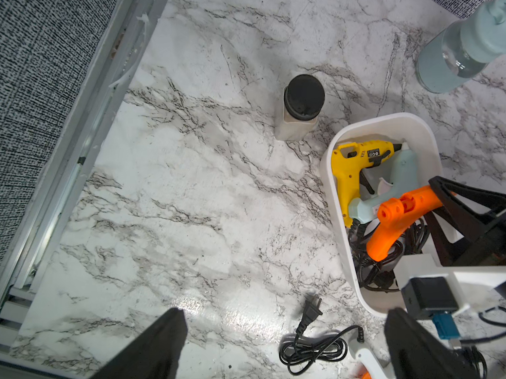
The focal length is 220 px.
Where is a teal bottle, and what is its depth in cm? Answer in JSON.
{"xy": [478, 38], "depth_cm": 27.5}
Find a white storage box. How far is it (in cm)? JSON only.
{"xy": [402, 127], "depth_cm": 30.7}
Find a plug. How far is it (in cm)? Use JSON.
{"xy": [312, 312], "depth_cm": 32.2}
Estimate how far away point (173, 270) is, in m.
0.305
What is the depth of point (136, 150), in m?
0.298
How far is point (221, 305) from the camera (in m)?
0.316
